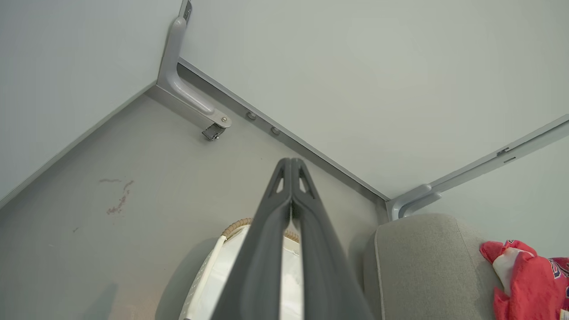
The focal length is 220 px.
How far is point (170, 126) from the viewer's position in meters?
0.578

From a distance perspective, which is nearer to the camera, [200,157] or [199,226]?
[199,226]

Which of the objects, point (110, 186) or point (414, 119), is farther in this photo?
point (414, 119)

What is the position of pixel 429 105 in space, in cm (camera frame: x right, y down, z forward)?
(40.5, -13.1, 59.7)

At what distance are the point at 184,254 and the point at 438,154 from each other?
2.583 feet

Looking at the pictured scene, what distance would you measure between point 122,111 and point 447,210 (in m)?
1.185

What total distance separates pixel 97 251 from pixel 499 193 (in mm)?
1201

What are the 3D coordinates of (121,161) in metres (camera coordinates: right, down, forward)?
(-0.358, 0.020, 0.464)

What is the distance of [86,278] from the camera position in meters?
0.335

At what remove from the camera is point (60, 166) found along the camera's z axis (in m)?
0.395

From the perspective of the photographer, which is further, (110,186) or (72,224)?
(110,186)

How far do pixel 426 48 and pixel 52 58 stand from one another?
67.5 centimetres

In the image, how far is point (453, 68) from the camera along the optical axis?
0.522 metres

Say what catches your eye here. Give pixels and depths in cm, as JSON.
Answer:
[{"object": "wheeled bracket", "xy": [213, 129], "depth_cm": 59.0}, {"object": "reddish stain", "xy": [115, 210], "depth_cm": 41.0}]

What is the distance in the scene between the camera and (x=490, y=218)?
34.20 inches

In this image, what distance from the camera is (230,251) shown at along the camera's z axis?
0.404 m

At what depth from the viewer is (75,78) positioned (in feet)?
0.913

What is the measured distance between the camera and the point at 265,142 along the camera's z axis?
2.501 ft
